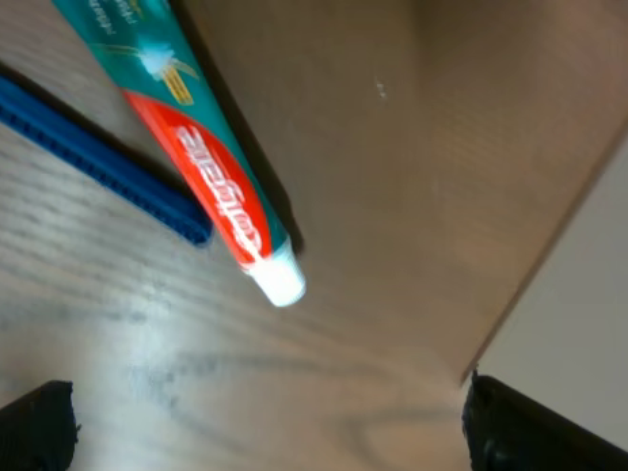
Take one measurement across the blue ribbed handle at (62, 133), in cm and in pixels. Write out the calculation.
Real span ≈ 1.2 cm
Opposite edges: (51, 153), (70, 122)
Span in pixels = sqrt((70 - 51)^2 + (153 - 122)^2) = 36 px
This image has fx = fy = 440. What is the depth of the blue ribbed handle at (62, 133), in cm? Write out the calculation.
Distance = focal length * real span / span in pixels = 440 * 1.2 / 36 = 14.7 cm
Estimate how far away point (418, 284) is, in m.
0.20
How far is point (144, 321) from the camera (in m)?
0.19
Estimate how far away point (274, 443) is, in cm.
23.9
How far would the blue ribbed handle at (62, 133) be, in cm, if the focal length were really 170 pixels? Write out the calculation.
Distance = focal length * real span / span in pixels = 170 * 1.2 / 36 = 5.7 cm
